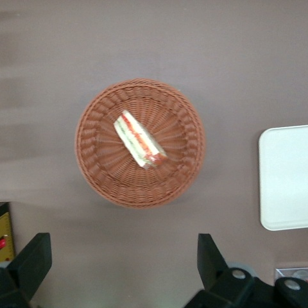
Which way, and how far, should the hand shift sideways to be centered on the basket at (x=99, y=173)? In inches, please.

3.8 inches left

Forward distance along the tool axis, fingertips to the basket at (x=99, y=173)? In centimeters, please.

43.4 centimeters

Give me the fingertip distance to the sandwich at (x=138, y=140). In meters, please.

0.359 meters

